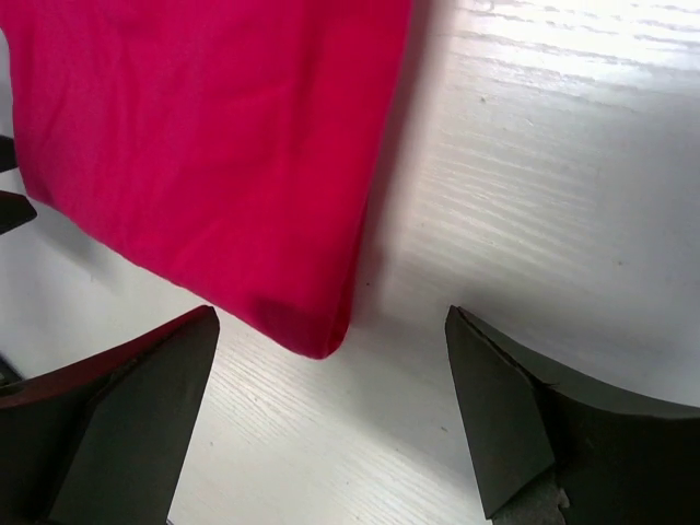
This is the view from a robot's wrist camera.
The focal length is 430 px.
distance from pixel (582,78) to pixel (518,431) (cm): 8.8
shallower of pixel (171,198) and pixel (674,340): pixel (674,340)
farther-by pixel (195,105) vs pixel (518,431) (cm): 8.8
